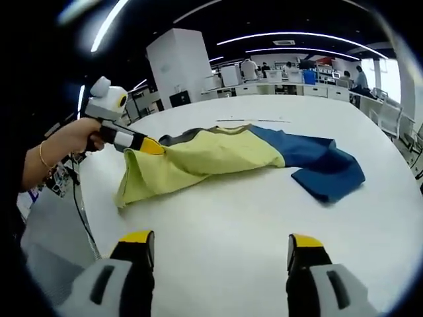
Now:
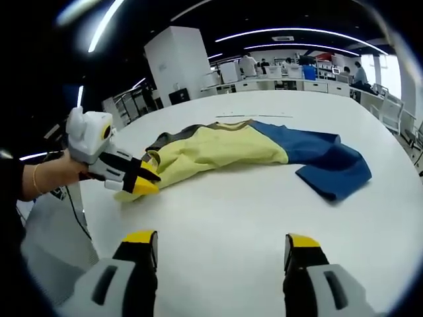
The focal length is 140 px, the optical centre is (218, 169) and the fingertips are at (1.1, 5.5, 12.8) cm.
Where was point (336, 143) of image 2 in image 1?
[331, 148]
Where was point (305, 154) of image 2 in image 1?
[300, 158]
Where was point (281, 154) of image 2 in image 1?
[278, 158]
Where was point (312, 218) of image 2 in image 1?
[306, 219]
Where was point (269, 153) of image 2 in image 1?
[266, 157]
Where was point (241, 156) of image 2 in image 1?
[239, 160]
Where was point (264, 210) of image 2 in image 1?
[261, 211]
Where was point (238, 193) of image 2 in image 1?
[237, 196]
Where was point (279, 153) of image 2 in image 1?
[276, 157]
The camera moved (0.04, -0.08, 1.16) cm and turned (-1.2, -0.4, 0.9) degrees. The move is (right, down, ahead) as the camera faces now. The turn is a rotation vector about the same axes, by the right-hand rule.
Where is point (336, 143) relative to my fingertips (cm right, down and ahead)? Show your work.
In image 1: (331, 148)
Lens distortion: too large to triangulate
Estimated depth ≈ 16.3 cm
Right of the camera ≈ 19.3 cm
Down from the camera ≈ -4.2 cm
Offset = (right, down, depth) - fingertips = (19.3, -4.2, 16.3) - (1.1, 5.5, 12.8) = (18.2, -9.7, 3.5) cm
Would the fingertips close on that exact spot? no
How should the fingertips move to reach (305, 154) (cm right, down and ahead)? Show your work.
In image 1: (300, 158)
Lens distortion: too large to triangulate
Estimated depth ≈ 21.7 cm
Right of the camera ≈ 15.8 cm
Down from the camera ≈ -2.8 cm
Offset = (right, down, depth) - fingertips = (15.8, -2.8, 21.7) - (1.1, 5.5, 12.8) = (14.7, -8.3, 8.9) cm
Would the fingertips close on that exact spot? no
